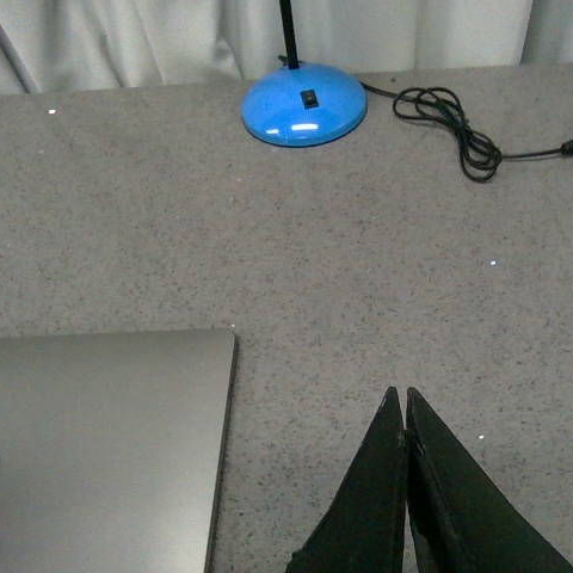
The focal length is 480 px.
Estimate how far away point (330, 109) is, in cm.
49.5
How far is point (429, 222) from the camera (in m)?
0.416
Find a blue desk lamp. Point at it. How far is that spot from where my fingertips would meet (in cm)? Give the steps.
Where the fingertips would meet: at (387, 399), depth ≈ 10.0 cm
Blue desk lamp: at (303, 104), depth ≈ 49.0 cm
Ahead = object depth - fingertip depth = 49.0 - 10.0 = 39.0 cm
Right of the fingertips ≈ -5.6 cm
Down from the fingertips ≈ -21.7 cm
Distance = √(ahead² + right² + down²) = √(39.0² + (-5.6)² + (-21.7)²) = 45.0 cm
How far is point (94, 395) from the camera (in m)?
0.324
